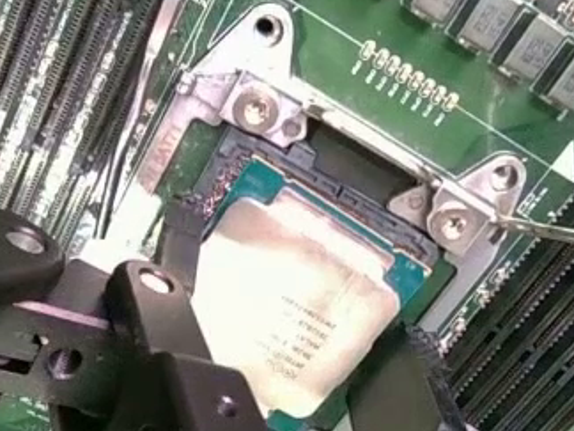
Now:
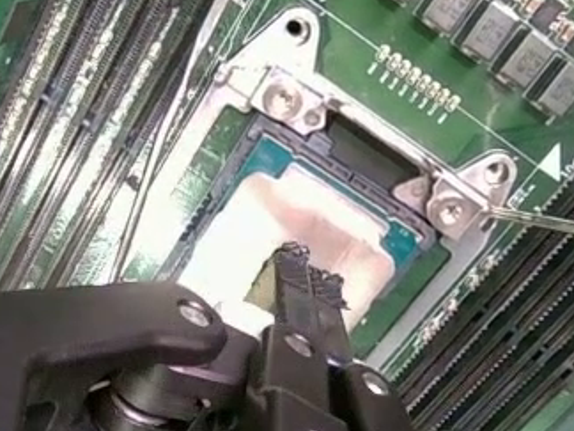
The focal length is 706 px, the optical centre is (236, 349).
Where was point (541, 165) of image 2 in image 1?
[553, 166]
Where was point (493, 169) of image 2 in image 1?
[499, 172]
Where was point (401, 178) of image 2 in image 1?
[396, 189]
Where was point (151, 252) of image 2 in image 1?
hidden
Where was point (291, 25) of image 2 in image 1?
[261, 24]
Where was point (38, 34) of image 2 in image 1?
out of view
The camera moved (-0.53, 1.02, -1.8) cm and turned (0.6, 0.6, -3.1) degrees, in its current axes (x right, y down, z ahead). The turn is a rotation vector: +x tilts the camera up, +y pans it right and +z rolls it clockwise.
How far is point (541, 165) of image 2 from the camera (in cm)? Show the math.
Match in image 1: (553, 166)
Lens distortion: small
With the camera's turn undone = (553, 166) rotated by (-0.6, -0.6, 3.1) degrees = (553, 192)
Disparity in y = 192 - 165 = 27 px
Pixels from centre = 192 - 349 = -157 px
Depth = (focal length × move down - pixels from centre × move ahead) / disparity = (706 × 1.02 - (-157) × (-1.8)) / 27 = (720.12 - 282.6) / 27 = 437.52 / 27 = 16.2 cm
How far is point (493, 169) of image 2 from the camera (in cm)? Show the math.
Match in image 1: (499, 172)
Lens distortion: small
With the camera's turn undone = (499, 172) rotated by (-0.6, -0.6, 3.1) degrees = (499, 195)
Disparity in y = 195 - 169 = 26 px
Pixels from centre = 195 - 349 = -154 px
Depth = (focal length × move down - pixels from centre × move ahead) / disparity = (706 × 1.02 - (-154) × (-1.8)) / 26 = (720.12 - 277.2) / 26 = 442.92 / 26 = 17.0 cm
